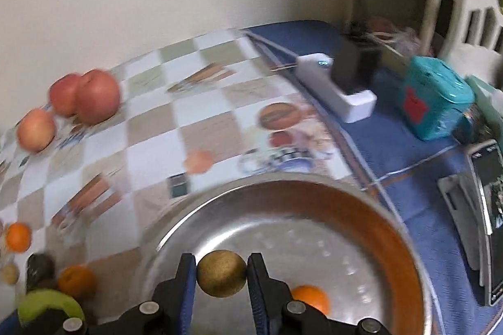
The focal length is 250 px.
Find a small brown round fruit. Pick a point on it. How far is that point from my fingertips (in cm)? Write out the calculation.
Where the fingertips would meet: at (220, 266), depth: about 12.9 cm
Small brown round fruit: at (222, 273), depth: about 11.7 cm
Ahead = object depth - fingertip depth = 11.7 - 12.9 = -1.2 cm
Right of the fingertips: about 0.0 cm
Down from the fingertips: about 0.1 cm
Distance = sqrt(ahead^2 + right^2 + down^2) = sqrt((-1.2)^2 + 0.0^2 + 0.1^2) = 1.2 cm
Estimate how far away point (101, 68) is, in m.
0.406
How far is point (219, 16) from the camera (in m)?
0.387
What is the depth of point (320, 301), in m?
0.152
